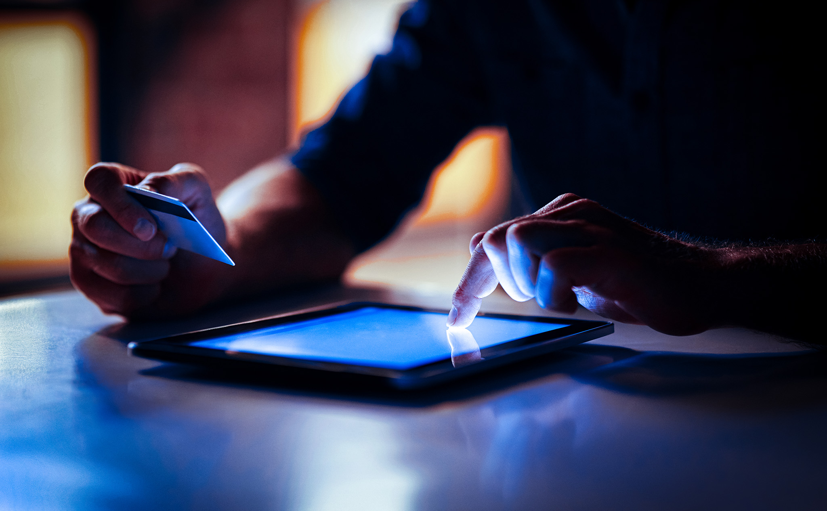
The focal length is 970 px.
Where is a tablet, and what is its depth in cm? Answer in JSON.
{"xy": [373, 342], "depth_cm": 58.4}
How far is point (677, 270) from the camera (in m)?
0.633
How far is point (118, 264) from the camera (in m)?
0.775
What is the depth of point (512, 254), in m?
0.605
